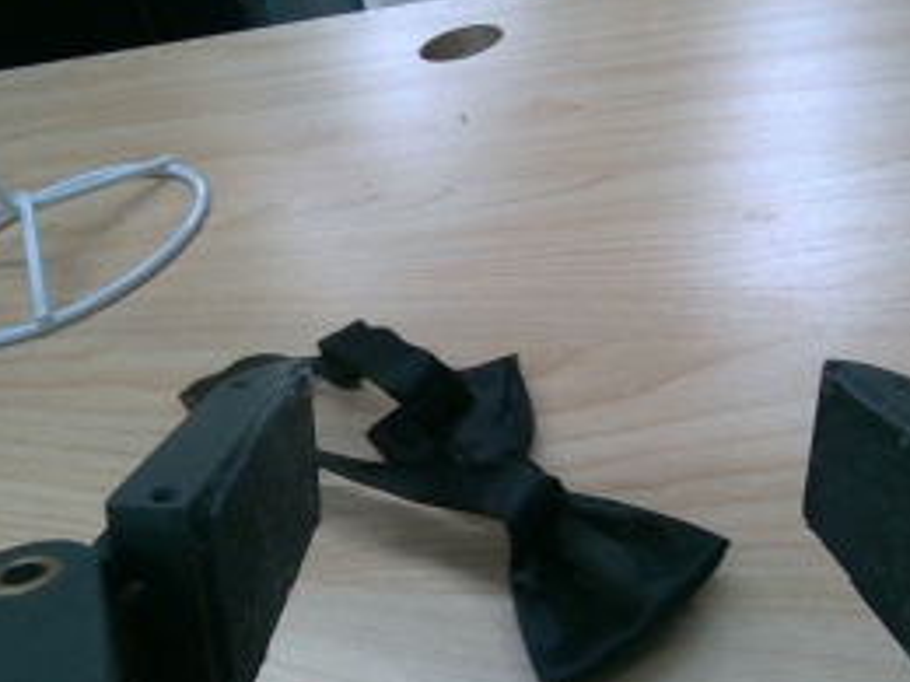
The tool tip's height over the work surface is 0.07 m.
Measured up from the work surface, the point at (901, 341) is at 0.00 m.
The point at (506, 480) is 0.02 m above the work surface.
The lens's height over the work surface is 0.16 m.
